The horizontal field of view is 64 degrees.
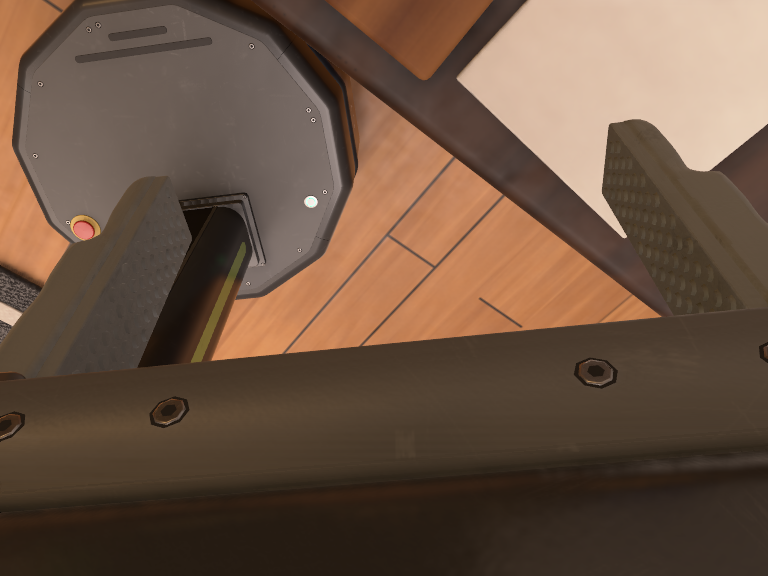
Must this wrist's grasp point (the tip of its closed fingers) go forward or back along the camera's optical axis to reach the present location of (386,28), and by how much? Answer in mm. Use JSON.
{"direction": "forward", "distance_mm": 113}

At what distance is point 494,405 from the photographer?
0.069 m

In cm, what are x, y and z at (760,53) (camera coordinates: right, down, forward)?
(17.3, -10.8, 28.5)

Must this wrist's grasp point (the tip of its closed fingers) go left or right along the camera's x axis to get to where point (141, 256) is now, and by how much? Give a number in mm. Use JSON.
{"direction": "left", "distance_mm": 55}

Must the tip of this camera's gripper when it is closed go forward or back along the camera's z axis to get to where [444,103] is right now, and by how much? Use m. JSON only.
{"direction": "forward", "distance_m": 0.141}

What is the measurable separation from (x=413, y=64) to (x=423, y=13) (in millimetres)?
22

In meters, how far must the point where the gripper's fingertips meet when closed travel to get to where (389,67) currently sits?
0.153

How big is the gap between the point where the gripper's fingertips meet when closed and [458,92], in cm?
15.7

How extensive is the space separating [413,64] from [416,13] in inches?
0.85

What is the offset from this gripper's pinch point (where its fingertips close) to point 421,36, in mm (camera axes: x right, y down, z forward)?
(16, -85, 115)

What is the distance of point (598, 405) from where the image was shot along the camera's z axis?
0.221ft

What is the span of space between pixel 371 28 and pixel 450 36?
35 mm

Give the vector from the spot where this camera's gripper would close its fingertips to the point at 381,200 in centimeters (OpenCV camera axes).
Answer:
(-0.6, -15.0, 109.6)

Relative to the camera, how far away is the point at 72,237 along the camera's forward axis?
1.018 meters

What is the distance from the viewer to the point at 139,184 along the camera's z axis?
0.508 ft

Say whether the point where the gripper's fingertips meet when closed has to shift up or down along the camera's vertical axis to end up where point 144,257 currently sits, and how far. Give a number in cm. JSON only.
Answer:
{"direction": "down", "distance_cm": 2.0}

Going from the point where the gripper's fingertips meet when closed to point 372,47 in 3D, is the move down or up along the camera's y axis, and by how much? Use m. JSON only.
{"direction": "up", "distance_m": 0.085}

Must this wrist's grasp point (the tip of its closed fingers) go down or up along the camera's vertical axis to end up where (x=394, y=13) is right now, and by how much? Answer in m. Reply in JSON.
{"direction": "up", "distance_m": 0.093}

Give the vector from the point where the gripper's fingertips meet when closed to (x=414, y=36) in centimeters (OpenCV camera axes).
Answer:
(1.3, -8.5, 11.5)

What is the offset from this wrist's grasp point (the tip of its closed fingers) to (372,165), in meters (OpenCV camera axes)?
(-0.024, -0.214, 1.056)
